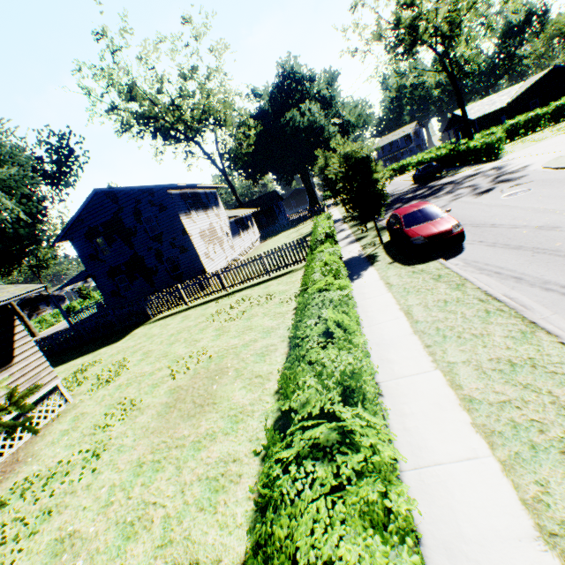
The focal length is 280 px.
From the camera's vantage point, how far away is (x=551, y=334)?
487cm

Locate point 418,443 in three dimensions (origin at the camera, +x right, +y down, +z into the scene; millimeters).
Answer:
(1931, 2281, 4000)

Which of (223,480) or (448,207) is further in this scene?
(448,207)

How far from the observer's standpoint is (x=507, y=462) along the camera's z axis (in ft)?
11.0

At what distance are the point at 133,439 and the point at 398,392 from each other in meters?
6.46

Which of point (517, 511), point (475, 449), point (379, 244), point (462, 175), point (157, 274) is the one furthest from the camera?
point (462, 175)

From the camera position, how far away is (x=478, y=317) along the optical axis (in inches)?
238

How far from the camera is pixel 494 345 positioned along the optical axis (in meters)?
5.13

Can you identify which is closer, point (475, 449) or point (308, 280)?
point (475, 449)

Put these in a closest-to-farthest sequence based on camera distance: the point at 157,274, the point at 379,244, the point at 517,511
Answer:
the point at 517,511 < the point at 379,244 < the point at 157,274

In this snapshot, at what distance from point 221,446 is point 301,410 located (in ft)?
11.1

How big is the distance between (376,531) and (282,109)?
61.6 metres

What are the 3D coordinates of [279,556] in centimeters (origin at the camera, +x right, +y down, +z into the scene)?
(-2, 192, 198)

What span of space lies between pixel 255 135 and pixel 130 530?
5457cm

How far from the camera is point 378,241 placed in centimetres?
1527

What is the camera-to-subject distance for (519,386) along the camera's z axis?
4.20 metres

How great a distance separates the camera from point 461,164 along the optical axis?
31.9 metres

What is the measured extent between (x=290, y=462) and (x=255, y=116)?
6281cm

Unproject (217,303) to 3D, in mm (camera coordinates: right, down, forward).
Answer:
(-3912, 1251, 17031)

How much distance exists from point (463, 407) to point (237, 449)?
3980mm

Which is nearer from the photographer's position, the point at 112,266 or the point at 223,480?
the point at 223,480

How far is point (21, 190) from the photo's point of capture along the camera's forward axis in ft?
74.2

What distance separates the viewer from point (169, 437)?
658 cm
